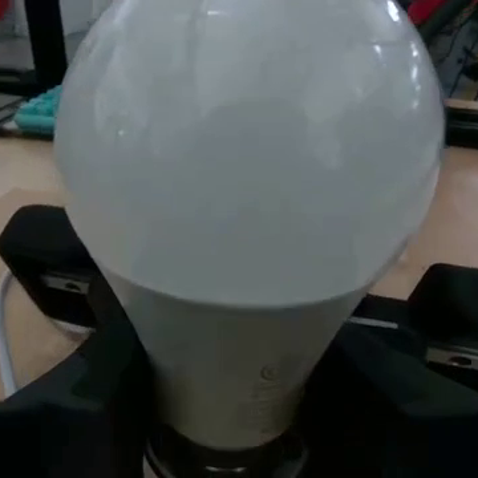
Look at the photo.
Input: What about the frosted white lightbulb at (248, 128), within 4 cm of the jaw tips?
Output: No
